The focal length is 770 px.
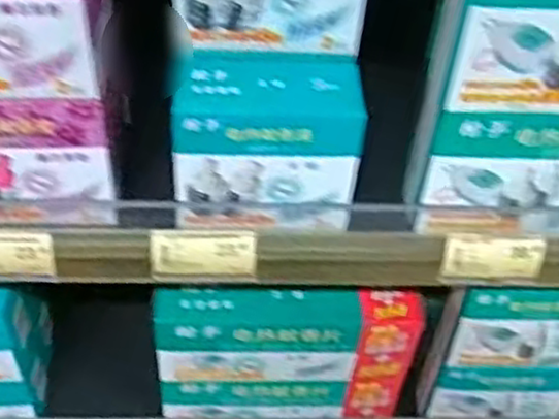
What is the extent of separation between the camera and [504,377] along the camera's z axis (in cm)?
67.3

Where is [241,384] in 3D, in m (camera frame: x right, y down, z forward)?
(-0.032, 0.151, 0.660)

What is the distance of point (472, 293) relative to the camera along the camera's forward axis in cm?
60.2

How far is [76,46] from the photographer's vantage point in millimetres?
413

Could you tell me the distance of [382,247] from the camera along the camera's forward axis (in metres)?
0.522

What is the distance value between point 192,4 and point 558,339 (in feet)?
1.308

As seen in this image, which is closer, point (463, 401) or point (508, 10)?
point (508, 10)

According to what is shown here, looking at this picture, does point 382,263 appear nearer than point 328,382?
Yes

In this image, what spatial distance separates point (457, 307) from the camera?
62.8 cm

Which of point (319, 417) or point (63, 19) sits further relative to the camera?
point (319, 417)

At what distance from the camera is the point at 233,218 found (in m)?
0.501

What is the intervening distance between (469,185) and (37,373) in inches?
16.53

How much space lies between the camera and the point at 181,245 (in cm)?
50.7

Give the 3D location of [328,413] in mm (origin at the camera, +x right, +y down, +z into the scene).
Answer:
(45, 186, 699)

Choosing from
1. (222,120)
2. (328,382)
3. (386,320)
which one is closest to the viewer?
(222,120)

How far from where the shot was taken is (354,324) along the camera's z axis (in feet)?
1.980

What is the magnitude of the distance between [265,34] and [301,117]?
0.059 m

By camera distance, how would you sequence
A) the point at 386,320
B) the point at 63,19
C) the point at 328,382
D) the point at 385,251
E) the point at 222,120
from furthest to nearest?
the point at 328,382 → the point at 386,320 → the point at 385,251 → the point at 222,120 → the point at 63,19

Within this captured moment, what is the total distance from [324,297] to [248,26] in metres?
0.233

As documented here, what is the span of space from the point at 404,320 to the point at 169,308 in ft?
0.610

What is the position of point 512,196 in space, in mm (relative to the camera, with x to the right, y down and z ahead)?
(151, -8, 502)

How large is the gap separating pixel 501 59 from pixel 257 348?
0.304 meters

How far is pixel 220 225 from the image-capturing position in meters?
0.503
